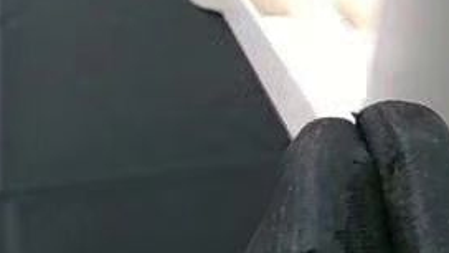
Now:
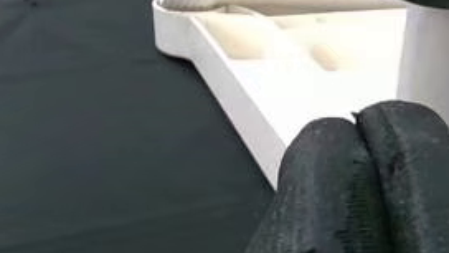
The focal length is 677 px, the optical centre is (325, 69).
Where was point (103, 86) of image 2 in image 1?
[135, 43]
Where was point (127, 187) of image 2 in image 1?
[162, 139]
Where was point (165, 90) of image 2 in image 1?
[198, 48]
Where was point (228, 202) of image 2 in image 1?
[263, 158]
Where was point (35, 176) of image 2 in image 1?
[70, 124]
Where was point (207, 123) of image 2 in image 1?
[240, 81]
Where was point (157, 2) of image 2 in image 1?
out of view
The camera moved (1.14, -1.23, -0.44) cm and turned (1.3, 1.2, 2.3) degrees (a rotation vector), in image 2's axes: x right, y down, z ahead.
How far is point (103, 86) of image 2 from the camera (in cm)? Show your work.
In image 1: (135, 43)
Lens distortion: small
Without the rotation = (135, 43) rotated by (-1.3, -1.2, -2.3) degrees = (119, 66)
Shift in y = 66 - 86 = -20 px
Pixels from centre = 66 - 69 = -3 px
Depth = (focal length * move down - pixels from centre * move ahead) / shift = (677 * (-1.23) - (-3) * (-0.44)) / (-20) = (-832.71 - 1.32) / (-20) = -834.03 / (-20) = 41.7 cm
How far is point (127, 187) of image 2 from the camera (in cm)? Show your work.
In image 1: (162, 139)
Lens distortion: small
Without the rotation = (162, 139) rotated by (-1.3, -1.2, -2.3) degrees = (150, 162)
Shift in y = 162 - 187 = -25 px
Pixels from centre = 162 - 69 = 93 px
Depth = (focal length * move down - pixels from centre * move ahead) / shift = (677 * (-1.23) - 93 * (-0.44)) / (-25) = (-832.71 - (-40.92)) / (-25) = -791.79 / (-25) = 31.7 cm
